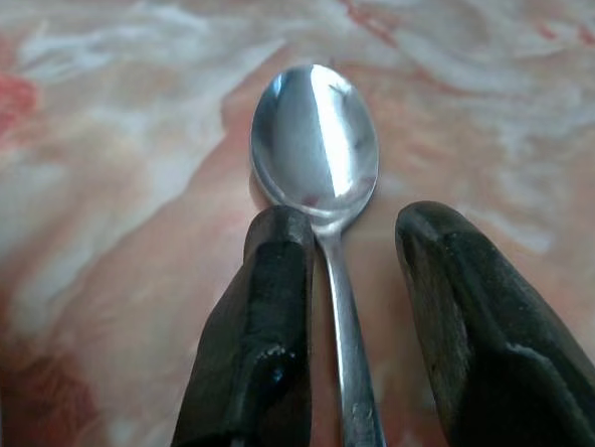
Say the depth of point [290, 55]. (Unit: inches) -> 7
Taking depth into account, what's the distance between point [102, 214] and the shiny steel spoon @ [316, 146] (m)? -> 0.07
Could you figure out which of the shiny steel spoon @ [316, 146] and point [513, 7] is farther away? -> point [513, 7]
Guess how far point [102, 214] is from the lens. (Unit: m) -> 0.11
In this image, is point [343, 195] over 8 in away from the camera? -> no
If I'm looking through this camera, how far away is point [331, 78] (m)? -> 0.13
